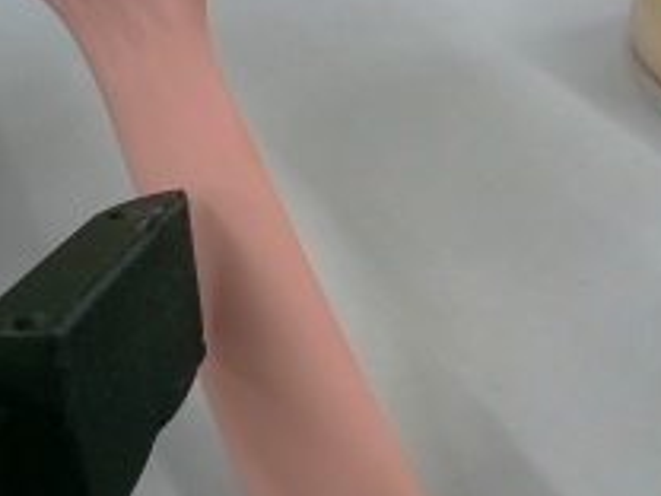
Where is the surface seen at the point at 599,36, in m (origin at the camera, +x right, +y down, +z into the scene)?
(0.103, -0.081, 0.254)

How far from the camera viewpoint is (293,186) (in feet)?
0.69

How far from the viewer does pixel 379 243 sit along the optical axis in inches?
7.45

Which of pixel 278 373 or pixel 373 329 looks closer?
pixel 278 373

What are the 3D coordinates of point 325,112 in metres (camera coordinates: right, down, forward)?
(-0.001, -0.045, 0.233)

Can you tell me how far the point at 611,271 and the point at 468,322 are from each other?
42 millimetres

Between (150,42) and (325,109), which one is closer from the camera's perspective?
(150,42)

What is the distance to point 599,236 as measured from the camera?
0.602ft

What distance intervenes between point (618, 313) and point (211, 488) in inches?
4.06

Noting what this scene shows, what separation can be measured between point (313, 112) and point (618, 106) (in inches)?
4.04

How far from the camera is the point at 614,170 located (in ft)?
0.66

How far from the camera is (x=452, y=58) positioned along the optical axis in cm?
25.0

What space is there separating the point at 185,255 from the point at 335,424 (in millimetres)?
36

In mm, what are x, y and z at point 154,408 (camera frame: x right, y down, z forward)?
(-22, 20, 89)

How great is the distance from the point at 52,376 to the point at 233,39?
220 mm

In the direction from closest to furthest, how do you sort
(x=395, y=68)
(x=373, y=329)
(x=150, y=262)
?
(x=150, y=262), (x=373, y=329), (x=395, y=68)

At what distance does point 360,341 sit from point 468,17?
0.526 feet

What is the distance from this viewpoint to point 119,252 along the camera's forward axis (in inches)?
3.30

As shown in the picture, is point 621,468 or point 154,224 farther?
point 621,468

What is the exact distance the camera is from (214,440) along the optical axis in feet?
0.50

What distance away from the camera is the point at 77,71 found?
0.855 feet

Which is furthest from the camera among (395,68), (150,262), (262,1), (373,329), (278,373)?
(262,1)

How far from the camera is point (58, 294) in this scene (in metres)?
0.08
